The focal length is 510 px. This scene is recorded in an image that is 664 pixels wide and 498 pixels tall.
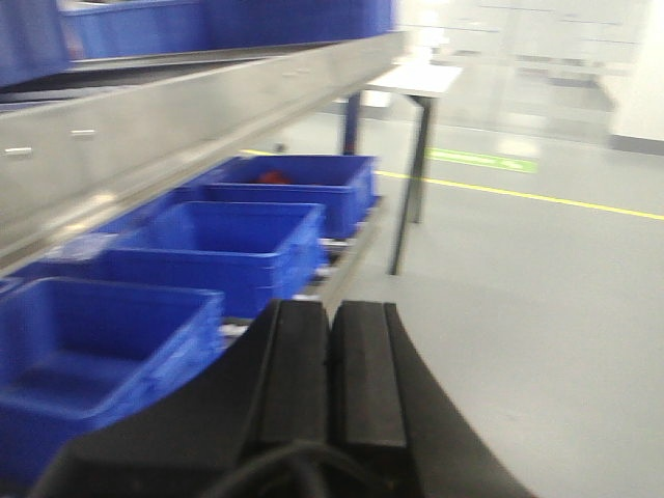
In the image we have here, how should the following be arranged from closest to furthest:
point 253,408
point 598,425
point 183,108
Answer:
point 253,408, point 183,108, point 598,425

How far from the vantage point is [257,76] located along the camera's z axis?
67.7 centimetres

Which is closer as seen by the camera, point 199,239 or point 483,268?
point 199,239

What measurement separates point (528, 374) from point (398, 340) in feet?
5.436

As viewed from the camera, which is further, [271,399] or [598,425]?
[598,425]

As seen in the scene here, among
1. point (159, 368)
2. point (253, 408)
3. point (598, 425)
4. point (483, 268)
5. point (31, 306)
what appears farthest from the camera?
point (483, 268)

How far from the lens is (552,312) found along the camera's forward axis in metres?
1.894

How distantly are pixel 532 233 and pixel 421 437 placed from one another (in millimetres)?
2665

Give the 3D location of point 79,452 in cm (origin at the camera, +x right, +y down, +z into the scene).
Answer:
(-3.0, 2.8, 6.4)

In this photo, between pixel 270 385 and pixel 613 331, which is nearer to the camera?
pixel 270 385

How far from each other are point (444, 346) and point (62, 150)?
1.497 metres

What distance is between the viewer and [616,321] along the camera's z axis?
1861 mm

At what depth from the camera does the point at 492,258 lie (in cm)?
226.4

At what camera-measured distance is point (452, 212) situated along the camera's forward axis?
273.4cm

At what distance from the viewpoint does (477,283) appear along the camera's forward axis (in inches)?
81.28

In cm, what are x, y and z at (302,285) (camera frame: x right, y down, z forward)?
(-4.6, 15.9, 133.8)

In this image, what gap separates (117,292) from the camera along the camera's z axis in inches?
37.83

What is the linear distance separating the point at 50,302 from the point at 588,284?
195.4 centimetres

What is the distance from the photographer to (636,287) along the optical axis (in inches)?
82.04

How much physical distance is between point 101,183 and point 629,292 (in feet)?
7.144

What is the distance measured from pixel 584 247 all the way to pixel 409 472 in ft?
8.656

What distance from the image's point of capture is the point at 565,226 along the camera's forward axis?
262.1 centimetres

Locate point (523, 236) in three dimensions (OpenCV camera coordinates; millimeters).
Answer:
(992, 52, 2502)
